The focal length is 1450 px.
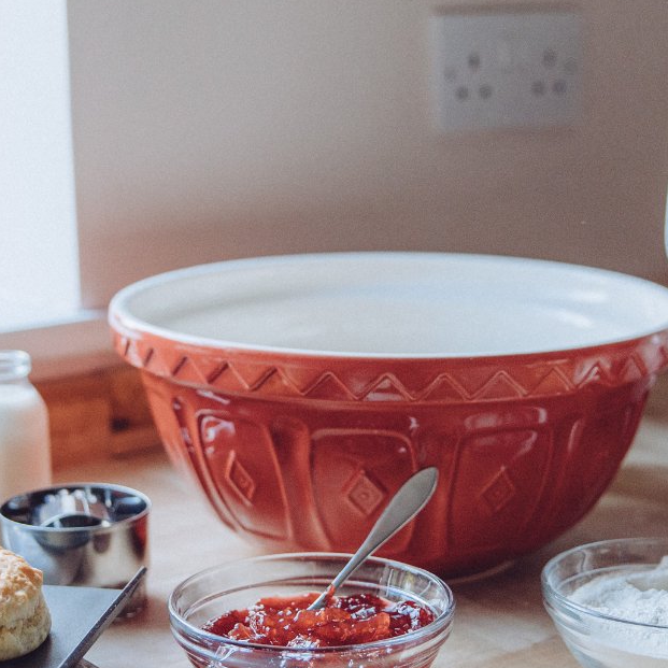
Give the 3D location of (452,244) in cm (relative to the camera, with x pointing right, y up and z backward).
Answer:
(11, 8, -129)

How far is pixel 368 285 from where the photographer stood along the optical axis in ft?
3.50

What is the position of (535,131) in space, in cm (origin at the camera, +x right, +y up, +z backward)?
(18, 19, -132)

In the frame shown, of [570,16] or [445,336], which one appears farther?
[570,16]

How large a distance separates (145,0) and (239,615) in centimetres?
55

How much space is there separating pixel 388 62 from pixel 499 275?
10.5 inches

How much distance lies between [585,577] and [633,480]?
0.29m

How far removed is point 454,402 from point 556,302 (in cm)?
27

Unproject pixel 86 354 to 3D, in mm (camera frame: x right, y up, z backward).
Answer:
(-186, -15, -1102)

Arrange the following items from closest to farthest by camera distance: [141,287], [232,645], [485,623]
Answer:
[232,645]
[485,623]
[141,287]

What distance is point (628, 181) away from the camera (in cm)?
140

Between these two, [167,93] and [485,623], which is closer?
[485,623]

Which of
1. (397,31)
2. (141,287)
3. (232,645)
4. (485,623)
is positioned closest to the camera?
(232,645)

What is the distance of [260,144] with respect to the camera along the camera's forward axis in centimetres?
117

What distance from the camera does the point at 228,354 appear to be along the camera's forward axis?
80cm

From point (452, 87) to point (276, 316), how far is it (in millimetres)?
338

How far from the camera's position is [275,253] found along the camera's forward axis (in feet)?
3.92

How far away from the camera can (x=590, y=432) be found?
0.83 m

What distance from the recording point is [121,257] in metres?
1.12

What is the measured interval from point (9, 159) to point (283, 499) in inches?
17.5

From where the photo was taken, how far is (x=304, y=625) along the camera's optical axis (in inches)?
27.2

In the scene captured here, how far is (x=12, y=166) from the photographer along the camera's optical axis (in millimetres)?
1141
